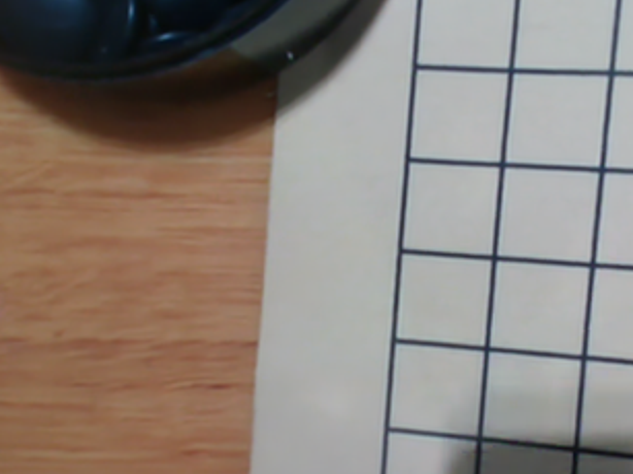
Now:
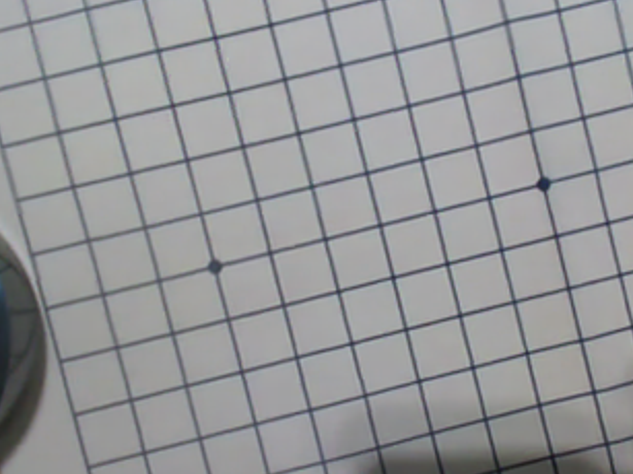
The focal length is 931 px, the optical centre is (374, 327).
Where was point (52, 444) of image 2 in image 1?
[366, 104]
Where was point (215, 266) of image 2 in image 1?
out of view
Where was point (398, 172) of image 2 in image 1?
out of view
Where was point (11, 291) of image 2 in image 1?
out of view
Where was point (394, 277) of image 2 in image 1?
out of view
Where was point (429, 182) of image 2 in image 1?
out of view
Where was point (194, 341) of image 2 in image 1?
out of view
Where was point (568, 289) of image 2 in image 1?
out of view
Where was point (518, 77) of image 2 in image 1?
out of view
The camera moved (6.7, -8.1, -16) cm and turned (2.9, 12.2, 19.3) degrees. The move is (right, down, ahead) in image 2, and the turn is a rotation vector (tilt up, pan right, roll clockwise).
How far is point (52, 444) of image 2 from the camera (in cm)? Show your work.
In image 1: (366, 104)
Lens distortion: small
Corrected for the turn = (366, 104) rotated by (-2.9, -12.2, -19.3) degrees = (101, 195)
Disparity in y = 195 − 444 = -249 px
Pixels from centre = 195 − 327 = -132 px
Depth = (focal length × move down − pixels from centre × move ahead) ÷ disparity = (931 × (-8.1) − (-132) × (-16)) ÷ (-249) = (-7541.1 − 2112) ÷ (-249) = -9653.1 ÷ (-249) = 38.8 cm
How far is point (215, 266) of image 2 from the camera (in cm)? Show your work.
In image 1: out of view, so can't triangulate
Estimated depth ≈ 38.8 cm
